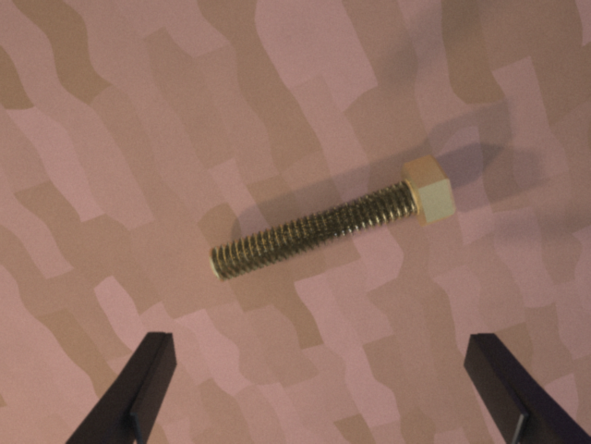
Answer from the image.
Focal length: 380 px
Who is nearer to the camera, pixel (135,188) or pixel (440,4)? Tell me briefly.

Closer: pixel (440,4)

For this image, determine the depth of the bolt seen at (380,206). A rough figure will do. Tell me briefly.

Roughly 189 mm.

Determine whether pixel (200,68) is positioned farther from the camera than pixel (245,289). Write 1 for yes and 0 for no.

0

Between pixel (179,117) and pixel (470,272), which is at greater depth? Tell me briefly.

The farther one is pixel (470,272).

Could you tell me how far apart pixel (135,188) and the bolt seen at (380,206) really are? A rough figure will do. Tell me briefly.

Close to 130 mm.

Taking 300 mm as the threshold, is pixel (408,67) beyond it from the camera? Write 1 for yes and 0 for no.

0

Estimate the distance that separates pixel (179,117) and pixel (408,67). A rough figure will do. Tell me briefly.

Around 117 mm, point to point.

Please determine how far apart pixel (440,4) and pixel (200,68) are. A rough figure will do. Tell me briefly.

I get 117 mm.

